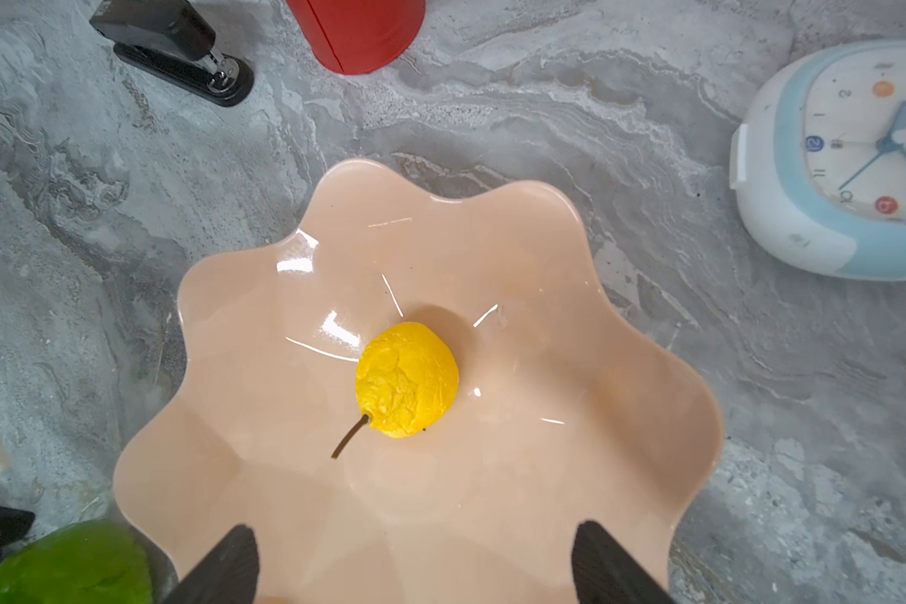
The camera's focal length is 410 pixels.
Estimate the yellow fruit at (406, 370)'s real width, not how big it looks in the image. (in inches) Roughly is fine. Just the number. 2
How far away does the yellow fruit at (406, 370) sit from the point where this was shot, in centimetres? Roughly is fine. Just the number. 18
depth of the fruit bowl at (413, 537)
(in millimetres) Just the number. 210
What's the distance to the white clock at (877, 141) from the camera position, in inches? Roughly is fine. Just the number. 7
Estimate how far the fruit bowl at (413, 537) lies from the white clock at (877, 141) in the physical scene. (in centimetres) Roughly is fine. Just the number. 27
